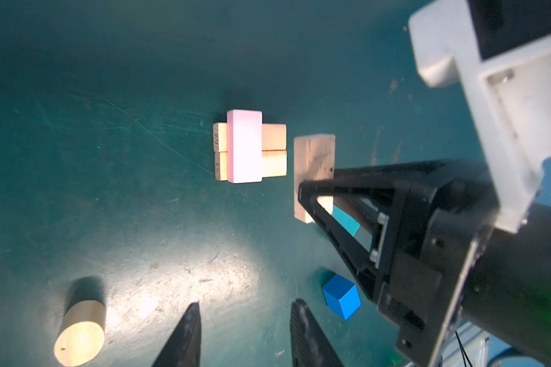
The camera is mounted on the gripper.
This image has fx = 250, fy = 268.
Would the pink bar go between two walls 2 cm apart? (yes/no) no
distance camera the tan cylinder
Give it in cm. approx. 17 cm
